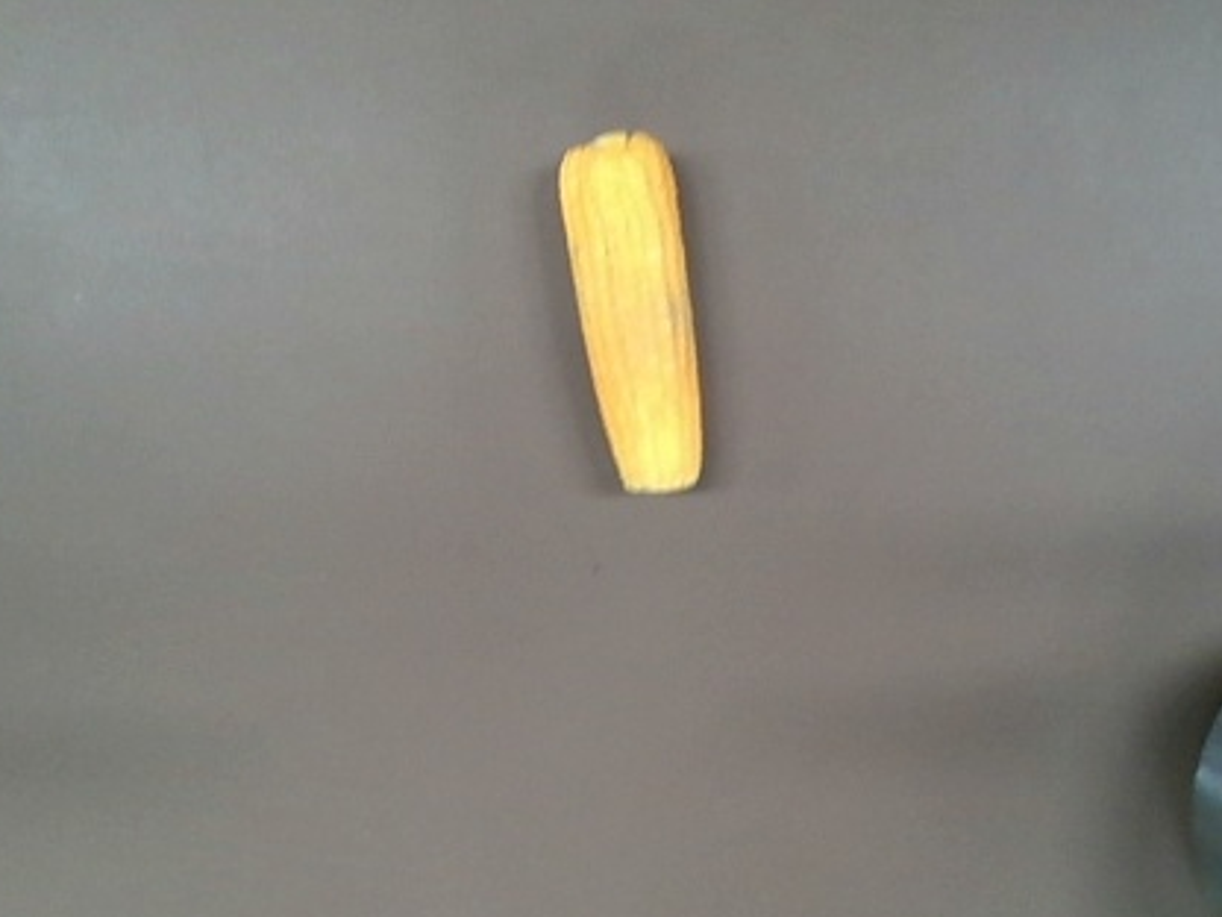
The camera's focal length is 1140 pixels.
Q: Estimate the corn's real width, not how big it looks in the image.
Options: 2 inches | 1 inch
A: 2 inches
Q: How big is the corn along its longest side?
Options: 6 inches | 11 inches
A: 6 inches
